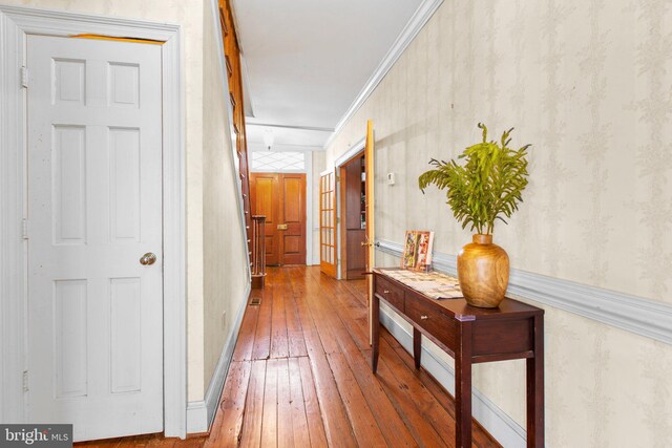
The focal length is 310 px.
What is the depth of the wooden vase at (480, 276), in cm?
128.8
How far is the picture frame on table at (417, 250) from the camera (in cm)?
227.0
